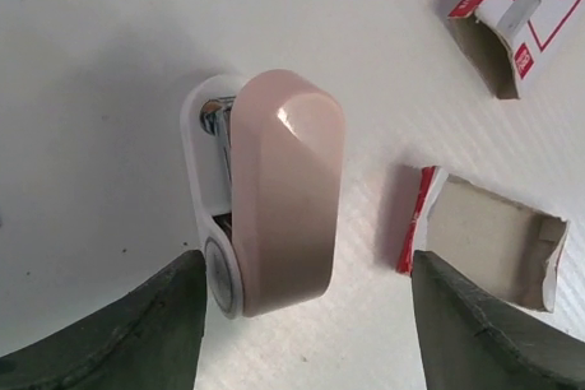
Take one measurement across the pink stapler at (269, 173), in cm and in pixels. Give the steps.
Real size: about 5.6 cm
Edge pixels: (256, 77), (288, 304)
Size in pixels = sqrt((288 - 256)^2 + (304 - 77)^2) = 229 px
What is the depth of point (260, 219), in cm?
12.2
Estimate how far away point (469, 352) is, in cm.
9.4
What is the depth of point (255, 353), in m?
0.168
